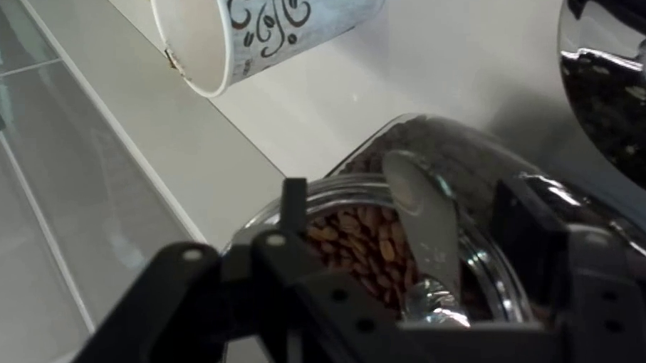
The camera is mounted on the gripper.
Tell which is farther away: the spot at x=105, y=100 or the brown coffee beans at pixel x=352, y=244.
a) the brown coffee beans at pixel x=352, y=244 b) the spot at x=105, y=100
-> b) the spot at x=105, y=100
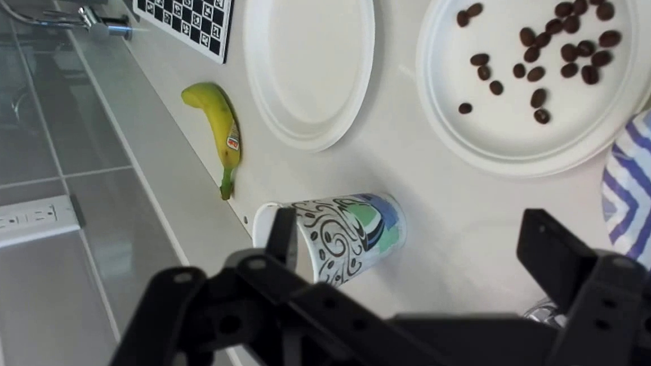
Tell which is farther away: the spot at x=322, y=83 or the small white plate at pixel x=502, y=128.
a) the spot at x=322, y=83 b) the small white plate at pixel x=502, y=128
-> a) the spot at x=322, y=83
